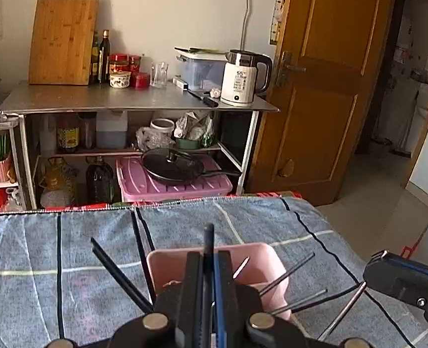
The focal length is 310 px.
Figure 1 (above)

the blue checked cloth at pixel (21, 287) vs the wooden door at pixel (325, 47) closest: The blue checked cloth.
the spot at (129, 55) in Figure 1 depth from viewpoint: 1.45 meters.
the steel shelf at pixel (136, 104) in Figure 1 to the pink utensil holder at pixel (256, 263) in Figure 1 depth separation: 0.82 meters.
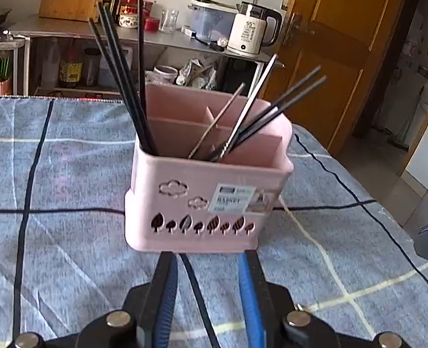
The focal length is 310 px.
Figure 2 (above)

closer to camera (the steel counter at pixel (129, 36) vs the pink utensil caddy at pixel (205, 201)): The pink utensil caddy.
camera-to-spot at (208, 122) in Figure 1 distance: 1.66 meters.
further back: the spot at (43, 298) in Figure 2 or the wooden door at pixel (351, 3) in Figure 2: The wooden door at pixel (351, 3) in Figure 2.
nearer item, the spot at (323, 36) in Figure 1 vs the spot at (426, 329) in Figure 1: The spot at (426, 329) in Figure 1.
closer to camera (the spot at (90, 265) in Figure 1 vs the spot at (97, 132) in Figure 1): The spot at (90, 265) in Figure 1.
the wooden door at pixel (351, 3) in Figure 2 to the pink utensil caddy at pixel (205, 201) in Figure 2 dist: 1.65 meters.
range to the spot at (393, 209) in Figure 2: 2.09 meters.
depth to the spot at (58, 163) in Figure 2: 0.36 meters.
